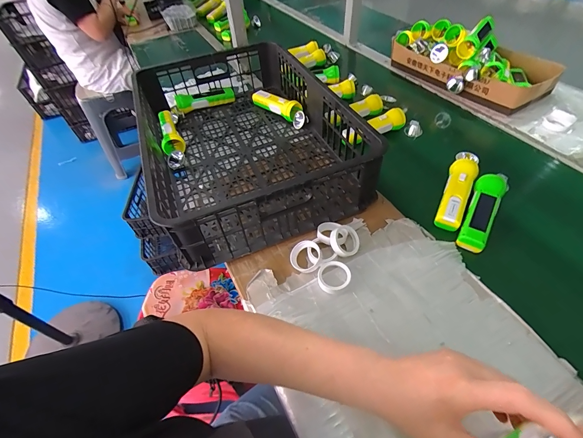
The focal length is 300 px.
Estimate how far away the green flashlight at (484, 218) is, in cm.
54.1
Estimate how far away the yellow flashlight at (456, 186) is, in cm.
57.5
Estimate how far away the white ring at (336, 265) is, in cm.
48.8
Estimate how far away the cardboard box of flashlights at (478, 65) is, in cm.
76.5
